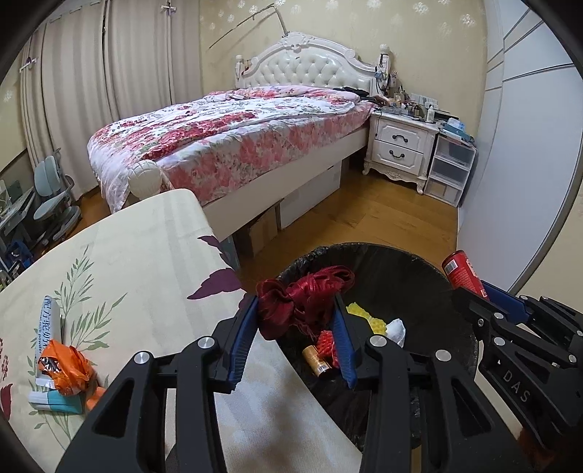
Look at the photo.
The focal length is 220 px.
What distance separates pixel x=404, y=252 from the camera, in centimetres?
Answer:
Depth: 29.9 cm.
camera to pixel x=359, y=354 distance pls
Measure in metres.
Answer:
0.072 m or so.
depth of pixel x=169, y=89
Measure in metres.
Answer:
2.044 m from the camera.
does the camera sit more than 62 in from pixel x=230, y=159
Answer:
no
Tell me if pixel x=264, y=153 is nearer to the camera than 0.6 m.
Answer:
no
